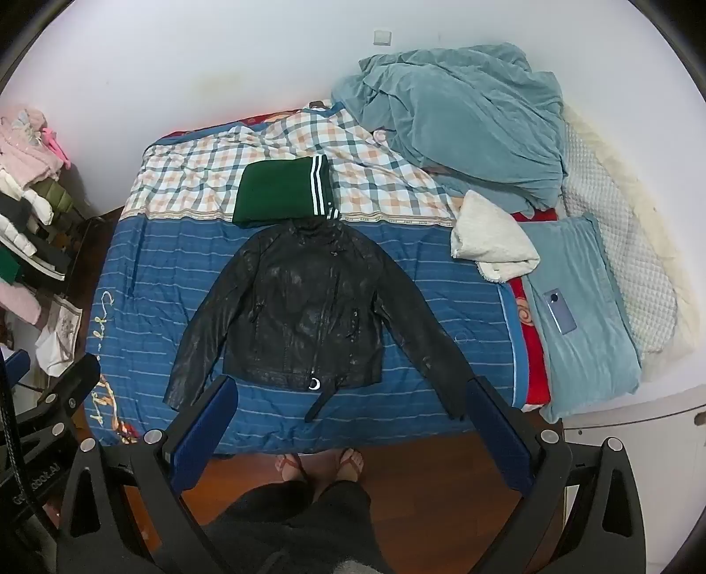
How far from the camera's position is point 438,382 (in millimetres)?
583

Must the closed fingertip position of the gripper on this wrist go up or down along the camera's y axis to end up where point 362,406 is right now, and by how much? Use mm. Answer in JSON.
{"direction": "down", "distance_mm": 196}

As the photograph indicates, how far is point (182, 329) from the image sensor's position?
0.635m

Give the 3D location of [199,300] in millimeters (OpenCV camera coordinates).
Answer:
(-413, -2, 669)

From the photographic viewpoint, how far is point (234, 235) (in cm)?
75.6

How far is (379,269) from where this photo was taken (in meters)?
0.703

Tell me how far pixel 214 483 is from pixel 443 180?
4.758ft

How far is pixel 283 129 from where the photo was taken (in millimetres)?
924

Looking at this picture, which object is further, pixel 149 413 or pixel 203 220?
pixel 203 220

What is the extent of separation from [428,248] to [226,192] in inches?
27.33

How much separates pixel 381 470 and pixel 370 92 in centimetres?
146.6

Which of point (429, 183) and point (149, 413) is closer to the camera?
point (149, 413)

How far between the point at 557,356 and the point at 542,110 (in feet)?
2.728

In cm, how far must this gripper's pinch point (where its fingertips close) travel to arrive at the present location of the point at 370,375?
48.5

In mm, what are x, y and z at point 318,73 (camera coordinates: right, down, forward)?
(-137, -1009, 883)

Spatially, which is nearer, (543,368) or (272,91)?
(543,368)

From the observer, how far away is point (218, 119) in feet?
3.298

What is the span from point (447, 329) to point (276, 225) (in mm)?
551

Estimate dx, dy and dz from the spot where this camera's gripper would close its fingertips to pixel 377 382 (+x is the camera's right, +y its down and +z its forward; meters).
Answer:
(0.060, 0.145, 0.461)

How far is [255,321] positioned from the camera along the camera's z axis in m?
0.652

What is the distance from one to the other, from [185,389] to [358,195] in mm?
742

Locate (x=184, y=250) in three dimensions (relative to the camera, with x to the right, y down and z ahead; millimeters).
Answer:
(-521, -161, 733)

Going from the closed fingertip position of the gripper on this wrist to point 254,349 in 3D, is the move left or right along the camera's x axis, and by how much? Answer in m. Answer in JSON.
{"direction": "left", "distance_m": 0.230}

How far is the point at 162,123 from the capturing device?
0.905 m

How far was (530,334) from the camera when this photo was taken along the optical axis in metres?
0.640
